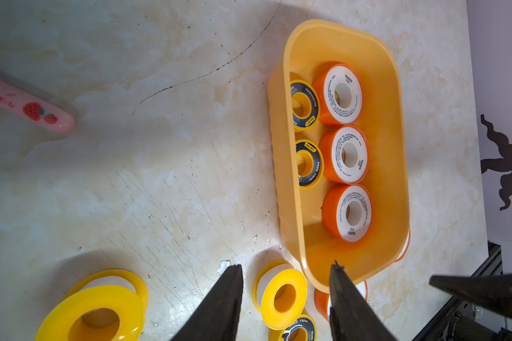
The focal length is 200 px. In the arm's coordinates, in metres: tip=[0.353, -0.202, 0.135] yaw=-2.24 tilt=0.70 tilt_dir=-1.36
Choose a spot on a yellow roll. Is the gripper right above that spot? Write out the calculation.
Yellow roll: at (103, 291)
Where the gripper would land: (226, 227)
Error right in the image ≈ -0.089 m
Error up in the image ≈ -0.026 m
Image right, in the arm's axes = (cos(yaw), sin(yaw)) = (cos(-2.24), sin(-2.24)) = (-0.620, -0.784)
Image up, in the arm's axes = (-sin(yaw), cos(yaw)) = (0.784, -0.620)
Move = error right × image right + error up × image up = -0.089 × (-0.620, -0.784) + (-0.026) × (0.784, -0.620) = (0.035, 0.086) m
Goal = tip + move = (0.353, -0.202) + (0.035, 0.086) = (0.388, -0.116) m
Distance to move = √(0.035² + 0.086²) = 0.093 m
Lined up (within 0.02 m)? 0.093 ≥ 0.02, so no
